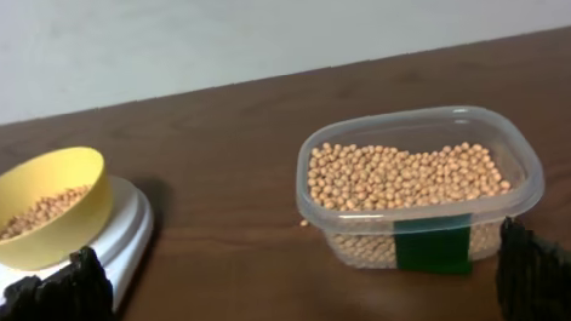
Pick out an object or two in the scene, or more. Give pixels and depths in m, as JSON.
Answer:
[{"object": "bowl", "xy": [32, 207], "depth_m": 0.374}, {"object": "tub", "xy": [420, 185], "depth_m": 0.296}]

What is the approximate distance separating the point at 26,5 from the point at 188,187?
420 millimetres

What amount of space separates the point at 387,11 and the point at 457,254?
397mm

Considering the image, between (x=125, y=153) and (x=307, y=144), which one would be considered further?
(x=125, y=153)

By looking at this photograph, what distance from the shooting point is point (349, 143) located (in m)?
0.327

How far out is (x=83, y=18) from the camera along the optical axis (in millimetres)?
589

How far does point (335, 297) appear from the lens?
28.9 centimetres

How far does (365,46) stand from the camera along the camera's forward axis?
0.581 m

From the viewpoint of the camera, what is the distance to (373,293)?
284 millimetres

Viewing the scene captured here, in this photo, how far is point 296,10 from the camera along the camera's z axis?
558 millimetres

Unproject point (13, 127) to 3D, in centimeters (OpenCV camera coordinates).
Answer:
(-48.2, -5.8, 69.5)

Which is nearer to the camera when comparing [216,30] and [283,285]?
[283,285]

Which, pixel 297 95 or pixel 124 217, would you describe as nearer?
pixel 124 217

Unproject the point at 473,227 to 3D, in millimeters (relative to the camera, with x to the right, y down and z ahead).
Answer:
(118, 42, 247)

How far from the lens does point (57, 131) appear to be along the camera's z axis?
63.8cm

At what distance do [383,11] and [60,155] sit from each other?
0.448 meters

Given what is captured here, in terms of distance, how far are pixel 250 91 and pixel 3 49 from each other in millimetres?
415

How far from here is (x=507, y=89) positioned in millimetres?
454
